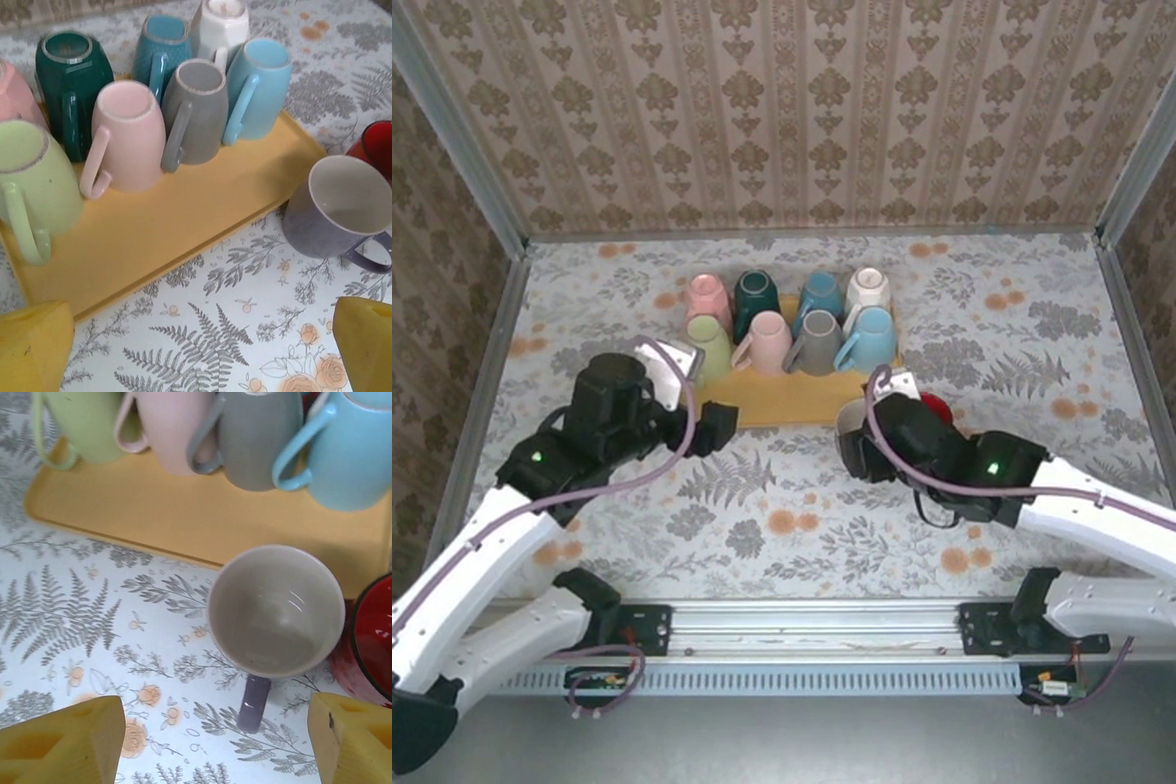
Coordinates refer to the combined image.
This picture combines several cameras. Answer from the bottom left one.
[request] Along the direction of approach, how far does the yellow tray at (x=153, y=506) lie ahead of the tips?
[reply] roughly 0.276 m
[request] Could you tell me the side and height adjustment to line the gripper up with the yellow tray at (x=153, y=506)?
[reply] 0.062 m to the left, then 0.006 m up
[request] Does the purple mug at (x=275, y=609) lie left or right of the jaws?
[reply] right
